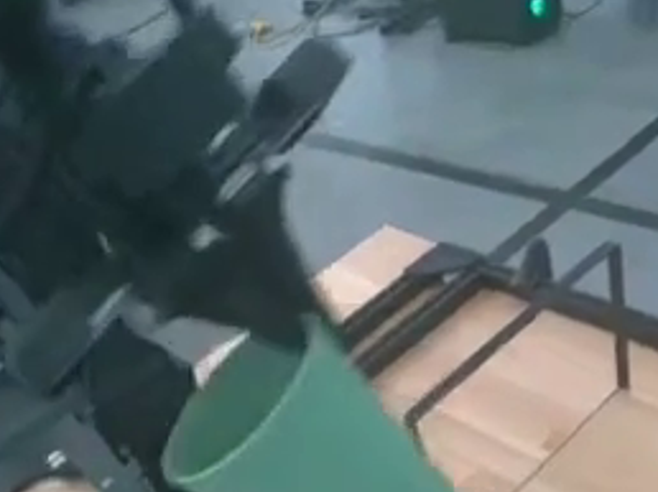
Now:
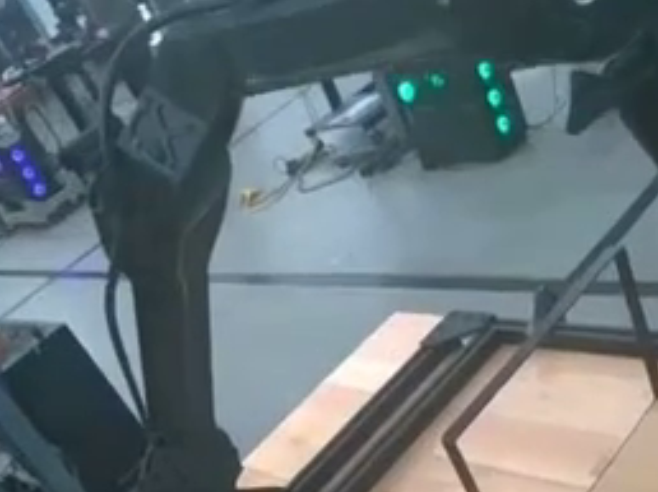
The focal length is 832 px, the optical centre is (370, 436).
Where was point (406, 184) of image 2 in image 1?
[425, 52]
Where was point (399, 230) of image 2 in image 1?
[407, 102]
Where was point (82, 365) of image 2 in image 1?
hidden
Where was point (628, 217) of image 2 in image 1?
[642, 138]
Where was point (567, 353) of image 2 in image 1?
[543, 311]
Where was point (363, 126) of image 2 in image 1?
out of view
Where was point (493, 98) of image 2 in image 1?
out of view
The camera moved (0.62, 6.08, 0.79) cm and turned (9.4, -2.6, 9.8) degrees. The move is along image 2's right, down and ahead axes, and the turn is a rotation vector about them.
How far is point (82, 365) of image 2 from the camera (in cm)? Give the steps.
Match in image 1: hidden, so can't triangulate
Estimated depth ≈ 260.1 cm
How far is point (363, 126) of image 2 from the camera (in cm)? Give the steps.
Match in image 1: out of view, so can't triangulate
Estimated depth ≈ 473.3 cm
